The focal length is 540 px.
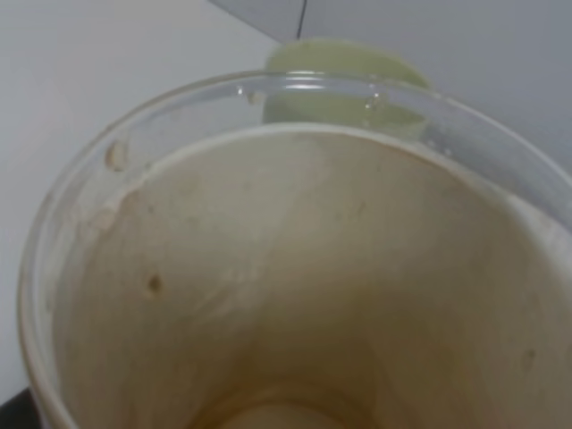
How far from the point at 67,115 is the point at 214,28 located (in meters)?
0.195

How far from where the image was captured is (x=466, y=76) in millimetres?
444

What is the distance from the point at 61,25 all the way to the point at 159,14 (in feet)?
0.303

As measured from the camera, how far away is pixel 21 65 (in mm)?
384

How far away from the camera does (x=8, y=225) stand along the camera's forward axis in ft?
0.885

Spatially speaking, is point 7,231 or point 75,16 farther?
point 75,16

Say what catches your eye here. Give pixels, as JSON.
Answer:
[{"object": "clear cup", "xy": [295, 269]}, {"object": "green cup", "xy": [341, 58]}]

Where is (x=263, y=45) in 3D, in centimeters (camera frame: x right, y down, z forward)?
(-2.3, -15.5, 49.8)

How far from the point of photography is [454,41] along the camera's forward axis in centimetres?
43.5

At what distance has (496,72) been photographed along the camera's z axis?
43.0 centimetres

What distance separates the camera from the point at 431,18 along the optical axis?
43.5 centimetres

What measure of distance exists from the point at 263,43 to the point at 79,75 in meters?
0.172

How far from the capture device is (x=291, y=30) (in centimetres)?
49.3

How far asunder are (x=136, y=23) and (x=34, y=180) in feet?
0.762

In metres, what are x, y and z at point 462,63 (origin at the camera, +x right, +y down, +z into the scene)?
(0.140, -0.122, 0.440)

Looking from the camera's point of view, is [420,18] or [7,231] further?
[420,18]

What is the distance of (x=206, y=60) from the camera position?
45.9 cm
